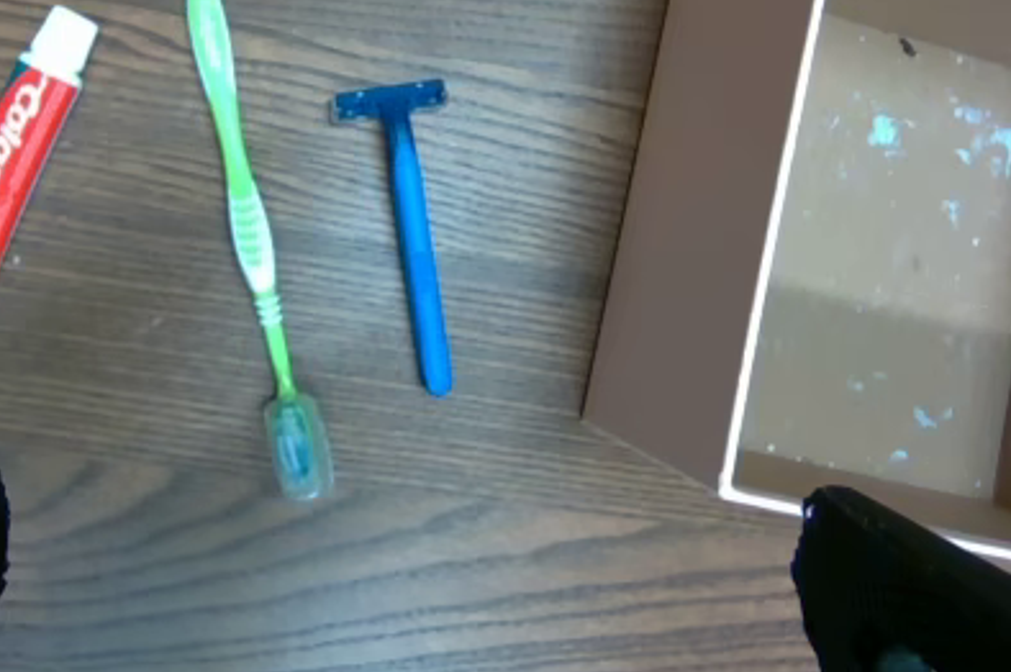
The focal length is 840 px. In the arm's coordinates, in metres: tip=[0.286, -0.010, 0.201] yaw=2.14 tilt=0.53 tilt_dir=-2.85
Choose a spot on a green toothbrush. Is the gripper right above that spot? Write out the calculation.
Green toothbrush: at (296, 427)
Spot straight below the gripper: (301, 347)
Error right in the image ≈ -0.003 m
Error up in the image ≈ -0.024 m
Image right, in the arm's axes = (cos(yaw), sin(yaw)) = (cos(2.14), sin(2.14)) = (-0.539, 0.842)
Image up, in the arm's axes = (-sin(yaw), cos(yaw)) = (-0.842, -0.539)
Move = error right * image right + error up * image up = -0.003 * (-0.539, 0.842) + (-0.024) * (-0.842, -0.539) = (0.022, 0.010) m
Goal = tip + move = (0.286, -0.010) + (0.022, 0.010) = (0.308, 0.000) m
Length of the move = sqrt(0.022^2 + 0.010^2) = 0.024 m
Lined up (within 0.02 m)? 0.024 >= 0.02, so no
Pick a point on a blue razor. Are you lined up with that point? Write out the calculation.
Blue razor: at (386, 103)
Spot straight below the gripper: (301, 347)
Error right in the image ≈ 0.028 m
Error up in the image ≈ 0.088 m
Image right, in the arm's axes = (cos(yaw), sin(yaw)) = (cos(2.14), sin(2.14)) = (-0.539, 0.842)
Image up, in the arm's axes = (-sin(yaw), cos(yaw)) = (-0.842, -0.539)
Move = error right * image right + error up * image up = 0.028 * (-0.539, 0.842) + 0.088 * (-0.842, -0.539) = (-0.089, -0.024) m
Goal = tip + move = (0.286, -0.010) + (-0.089, -0.024) = (0.197, -0.034) m
Length of the move = sqrt((-0.089)^2 + (-0.024)^2) = 0.092 m
Lined up (within 0.02 m)? 0.092 >= 0.02, so no
